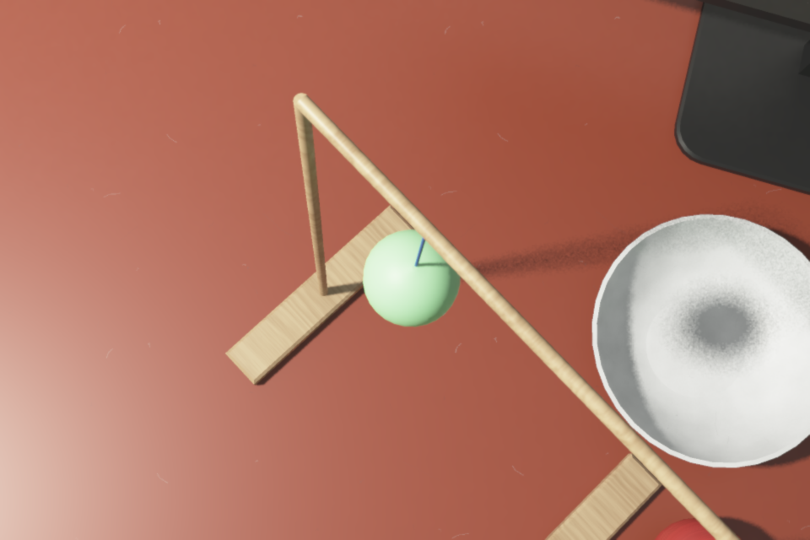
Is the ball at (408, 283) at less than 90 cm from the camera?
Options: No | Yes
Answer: Yes
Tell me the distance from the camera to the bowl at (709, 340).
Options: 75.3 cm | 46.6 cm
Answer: 75.3 cm
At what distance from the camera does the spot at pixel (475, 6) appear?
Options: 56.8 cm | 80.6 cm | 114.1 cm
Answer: 80.6 cm
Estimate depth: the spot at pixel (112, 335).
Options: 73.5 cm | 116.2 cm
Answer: 73.5 cm
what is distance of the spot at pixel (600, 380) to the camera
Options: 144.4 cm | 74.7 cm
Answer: 74.7 cm
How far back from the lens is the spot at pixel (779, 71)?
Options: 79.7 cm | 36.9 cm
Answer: 79.7 cm
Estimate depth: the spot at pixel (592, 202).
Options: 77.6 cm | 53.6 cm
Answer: 77.6 cm
